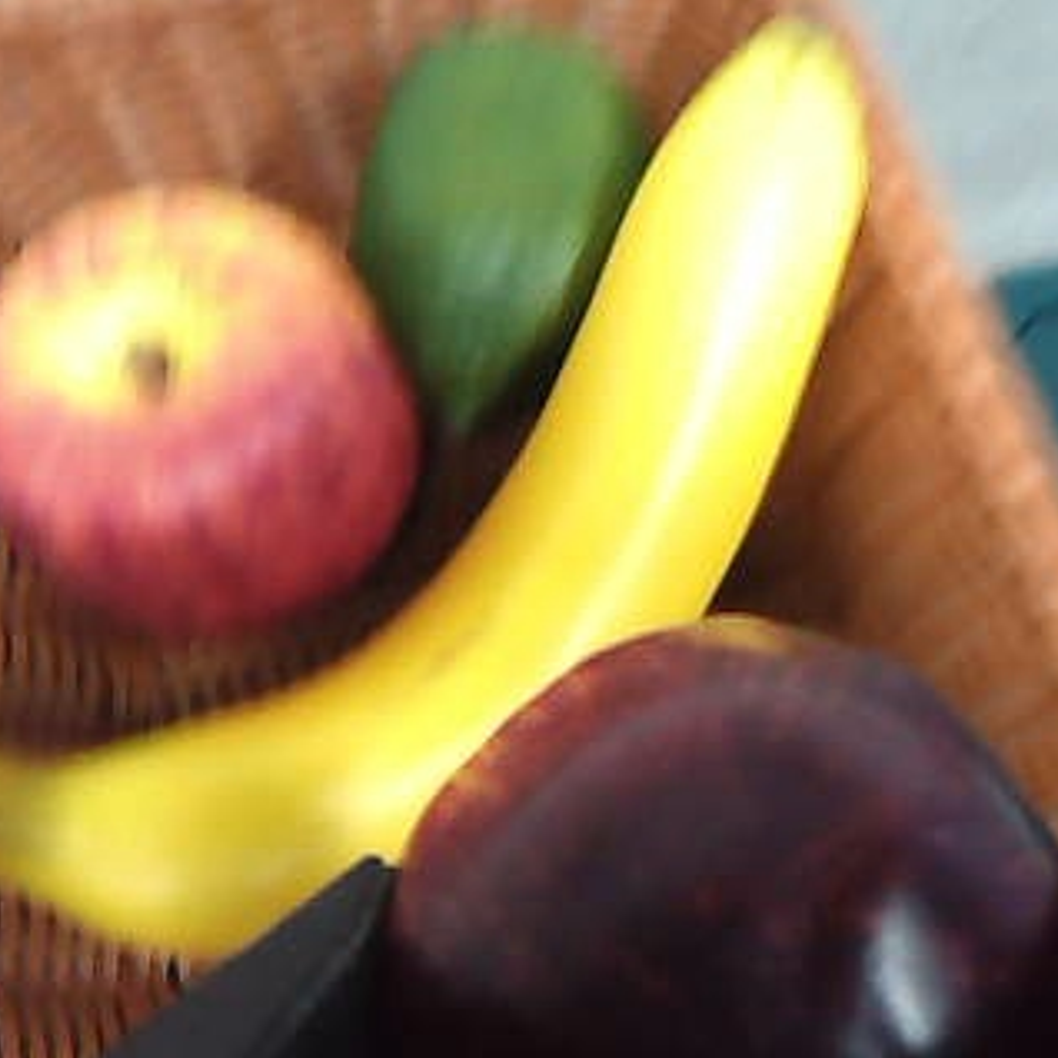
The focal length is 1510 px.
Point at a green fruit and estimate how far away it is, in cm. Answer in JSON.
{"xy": [497, 197], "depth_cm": 27.2}
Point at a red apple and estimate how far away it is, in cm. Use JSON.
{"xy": [184, 407], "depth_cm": 24.1}
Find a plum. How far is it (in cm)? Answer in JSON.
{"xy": [740, 979], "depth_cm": 9.3}
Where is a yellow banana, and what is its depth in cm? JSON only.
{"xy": [560, 567], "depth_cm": 25.4}
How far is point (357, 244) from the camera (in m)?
0.28
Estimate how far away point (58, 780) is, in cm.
21.8
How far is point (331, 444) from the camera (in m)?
0.24
